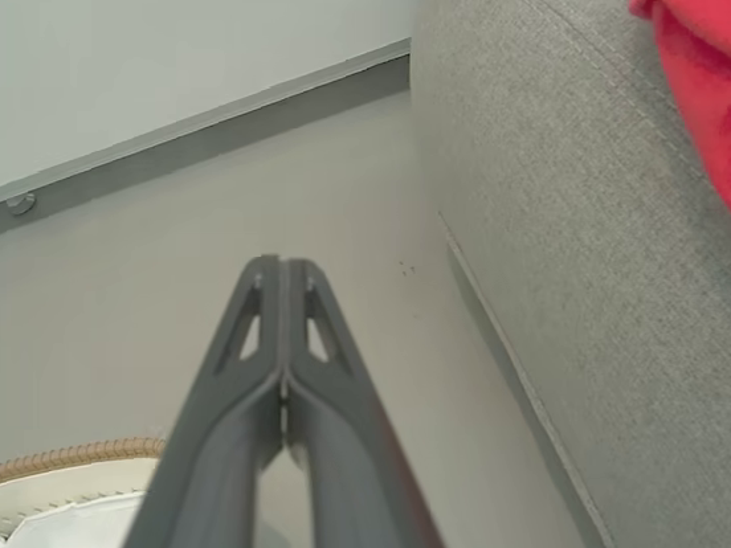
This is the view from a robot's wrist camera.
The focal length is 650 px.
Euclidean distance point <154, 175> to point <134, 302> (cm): 19.5
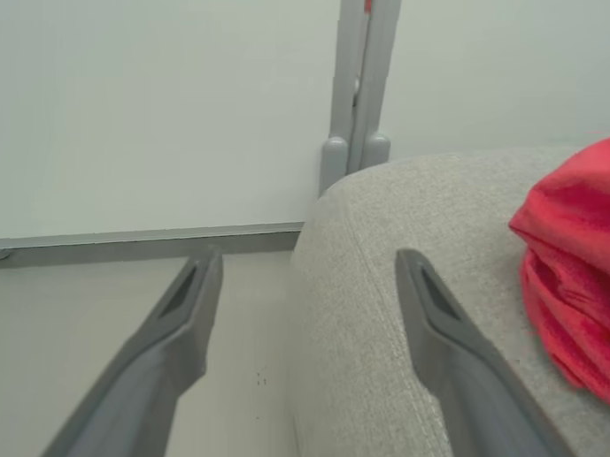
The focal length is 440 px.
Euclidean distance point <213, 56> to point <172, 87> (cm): 7.0
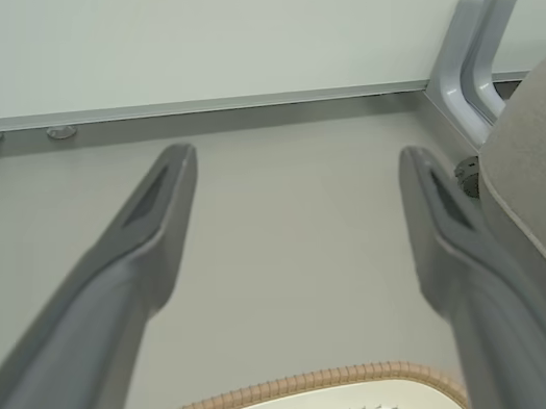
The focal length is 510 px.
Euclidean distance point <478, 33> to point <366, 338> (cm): 49.5
